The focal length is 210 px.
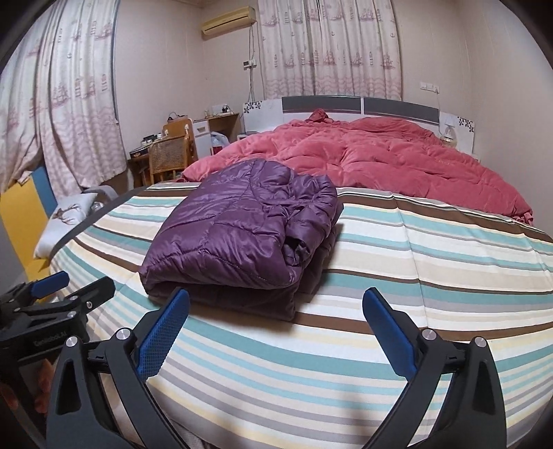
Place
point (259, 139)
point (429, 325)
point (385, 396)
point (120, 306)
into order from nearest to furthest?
point (385, 396) < point (429, 325) < point (120, 306) < point (259, 139)

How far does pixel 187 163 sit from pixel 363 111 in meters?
1.960

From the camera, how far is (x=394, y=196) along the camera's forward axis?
478 mm

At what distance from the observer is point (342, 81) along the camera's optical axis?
1.938 meters

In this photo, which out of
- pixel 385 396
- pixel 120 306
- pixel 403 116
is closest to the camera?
pixel 385 396

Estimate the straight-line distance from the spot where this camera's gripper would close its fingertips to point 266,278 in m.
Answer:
0.070

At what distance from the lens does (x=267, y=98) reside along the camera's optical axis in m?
2.325

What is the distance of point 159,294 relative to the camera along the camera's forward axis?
9.80 inches

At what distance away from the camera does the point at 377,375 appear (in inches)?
6.26

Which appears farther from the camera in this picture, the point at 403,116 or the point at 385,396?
the point at 403,116

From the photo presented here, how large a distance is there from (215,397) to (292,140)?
1178 millimetres

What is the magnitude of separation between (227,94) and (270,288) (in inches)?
121.64

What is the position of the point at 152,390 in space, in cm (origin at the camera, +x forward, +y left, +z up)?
(15.2, 13.3, -17.1)

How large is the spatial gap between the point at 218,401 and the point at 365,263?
267 mm

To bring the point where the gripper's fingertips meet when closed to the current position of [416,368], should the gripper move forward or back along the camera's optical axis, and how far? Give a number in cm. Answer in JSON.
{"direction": "back", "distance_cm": 8.1}

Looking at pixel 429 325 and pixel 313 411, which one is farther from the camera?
pixel 429 325

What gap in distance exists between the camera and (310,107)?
7.194 feet

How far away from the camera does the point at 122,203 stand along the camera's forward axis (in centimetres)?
65.9

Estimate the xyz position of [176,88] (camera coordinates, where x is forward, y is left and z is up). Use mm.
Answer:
(2004, 1262, 1803)

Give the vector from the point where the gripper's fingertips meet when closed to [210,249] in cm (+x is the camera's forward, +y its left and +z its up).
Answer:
(8.0, 6.9, 1.9)

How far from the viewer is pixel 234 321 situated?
0.236 metres

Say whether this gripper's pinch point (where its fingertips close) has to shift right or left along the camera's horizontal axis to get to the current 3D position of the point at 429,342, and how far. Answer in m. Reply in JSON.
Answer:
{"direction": "right", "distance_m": 0.054}

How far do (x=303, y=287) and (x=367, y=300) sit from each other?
0.169 meters

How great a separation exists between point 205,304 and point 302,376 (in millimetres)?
154

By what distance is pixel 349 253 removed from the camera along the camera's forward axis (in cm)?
32.3

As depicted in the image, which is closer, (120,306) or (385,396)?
(385,396)

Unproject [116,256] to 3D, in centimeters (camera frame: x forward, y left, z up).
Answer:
(37.2, 35.5, -5.3)
